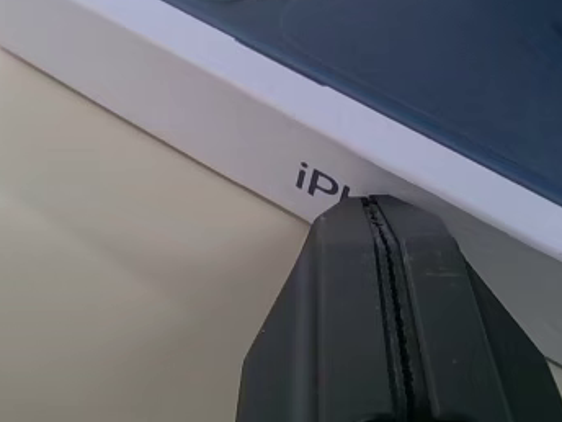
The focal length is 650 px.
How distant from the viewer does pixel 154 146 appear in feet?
0.35

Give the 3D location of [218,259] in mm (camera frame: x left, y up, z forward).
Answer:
(10, -7, 104)

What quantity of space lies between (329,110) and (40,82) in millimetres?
55

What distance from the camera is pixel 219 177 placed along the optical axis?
105 mm

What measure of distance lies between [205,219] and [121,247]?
0.046ft

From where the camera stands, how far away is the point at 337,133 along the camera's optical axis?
0.09 metres

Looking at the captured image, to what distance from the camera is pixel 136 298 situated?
100mm

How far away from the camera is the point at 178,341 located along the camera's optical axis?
0.10 m

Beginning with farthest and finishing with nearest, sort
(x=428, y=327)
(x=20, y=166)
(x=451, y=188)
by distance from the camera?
(x=20, y=166)
(x=451, y=188)
(x=428, y=327)

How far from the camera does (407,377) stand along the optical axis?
2.42 inches

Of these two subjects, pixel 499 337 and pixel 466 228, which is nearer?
pixel 499 337

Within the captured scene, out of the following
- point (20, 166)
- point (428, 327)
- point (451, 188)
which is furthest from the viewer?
point (20, 166)

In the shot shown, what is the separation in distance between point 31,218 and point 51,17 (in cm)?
3.3

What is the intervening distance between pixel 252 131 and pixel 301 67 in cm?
1.3

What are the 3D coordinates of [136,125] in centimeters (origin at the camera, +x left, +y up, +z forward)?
(2.4, 1.4, 10.8)

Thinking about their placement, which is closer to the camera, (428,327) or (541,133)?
(428,327)

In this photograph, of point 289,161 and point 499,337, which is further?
point 289,161

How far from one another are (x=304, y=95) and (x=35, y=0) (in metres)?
0.05

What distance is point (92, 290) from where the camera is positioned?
0.329 feet

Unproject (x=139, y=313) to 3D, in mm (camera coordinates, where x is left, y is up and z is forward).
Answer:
(21, -15, 99)

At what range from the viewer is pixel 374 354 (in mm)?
62

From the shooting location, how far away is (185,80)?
0.327 ft
